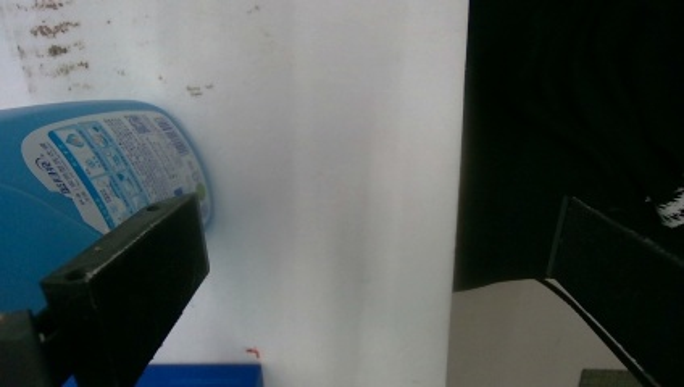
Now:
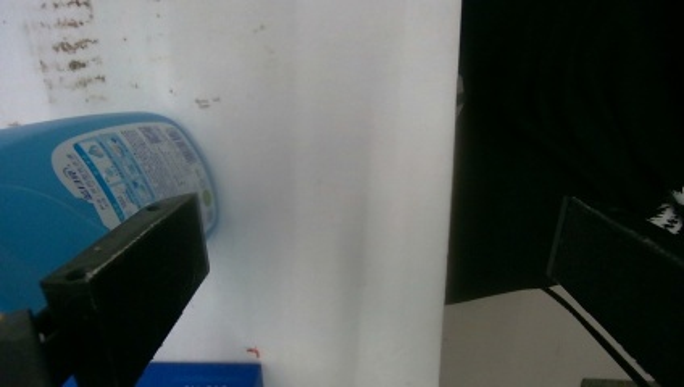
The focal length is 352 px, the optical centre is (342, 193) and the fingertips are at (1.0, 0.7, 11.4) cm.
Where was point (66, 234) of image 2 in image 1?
[40, 232]
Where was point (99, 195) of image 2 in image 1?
[78, 189]
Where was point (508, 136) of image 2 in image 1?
[516, 122]
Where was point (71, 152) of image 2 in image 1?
[46, 141]
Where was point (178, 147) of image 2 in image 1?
[168, 137]
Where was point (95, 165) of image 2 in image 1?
[74, 155]
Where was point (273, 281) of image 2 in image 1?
[272, 279]
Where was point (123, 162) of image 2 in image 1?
[106, 152]
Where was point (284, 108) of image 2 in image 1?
[282, 96]
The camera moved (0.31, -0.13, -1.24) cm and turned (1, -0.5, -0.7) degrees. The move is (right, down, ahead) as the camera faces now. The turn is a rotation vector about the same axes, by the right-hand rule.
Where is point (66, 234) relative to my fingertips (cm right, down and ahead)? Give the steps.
Same point in image 1: (40, 232)
Lens distortion: small
Without the rotation = (40, 232) rotated by (-1, 0.5, 0.7) degrees = (44, 234)
Shift in x = 44 - 66 = -22 px
Pixels from centre = 44 - 342 = -298 px
Depth = (focal length * move right - pixels from centre * move ahead) / shift = (352 * 0.31 - (-298) * (-1.24)) / (-22) = (109.12 - 369.52) / (-22) = -260.4 / (-22) = 11.8 cm
Right of the camera: about -9.4 cm
Down from the camera: about 1.4 cm
Offset = (right, down, depth) - fingertips = (-9.4, 1.4, 11.8) - (1.0, 0.7, 11.4) = (-10.4, 0.7, 0.4) cm
Would the fingertips close on that exact spot? no
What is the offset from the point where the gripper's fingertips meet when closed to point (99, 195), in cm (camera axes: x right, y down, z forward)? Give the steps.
Same point in image 1: (78, 189)
Lens distortion: small
Without the rotation = (78, 189) rotated by (-1, 0.5, 0.7) degrees = (83, 192)
Shift in x = 83 - 99 = -16 px
Pixels from centre = 83 - 342 = -259 px
Depth = (focal length * move right - pixels from centre * move ahead) / shift = (352 * 0.31 - (-259) * (-1.24)) / (-16) = (109.12 - 321.16) / (-16) = -212.04 / (-16) = 13.3 cm
Right of the camera = (x - centre x) * depth / focal length = (99 - 342) * 13.3 / 352 = -9.2 cm
Down from the camera = (y - centre y) * depth / focal length = (195 - 193) * 13.3 / 352 = 0.1 cm
Offset = (right, down, depth) - fingertips = (-9.2, 0.1, 13.3) - (1.0, 0.7, 11.4) = (-10.2, -0.6, 1.9) cm
Would the fingertips close on that exact spot? no
